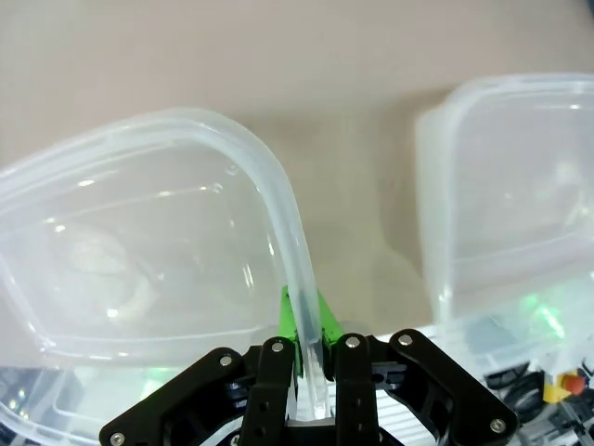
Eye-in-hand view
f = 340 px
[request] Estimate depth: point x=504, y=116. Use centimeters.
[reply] About 24.3 centimeters
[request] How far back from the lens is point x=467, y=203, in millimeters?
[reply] About 267 millimeters
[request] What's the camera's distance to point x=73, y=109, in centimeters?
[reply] About 24.5 centimeters
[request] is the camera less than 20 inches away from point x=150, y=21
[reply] Yes
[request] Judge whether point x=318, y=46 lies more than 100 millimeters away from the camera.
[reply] Yes
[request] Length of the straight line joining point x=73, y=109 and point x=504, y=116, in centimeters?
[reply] About 38.4 centimeters
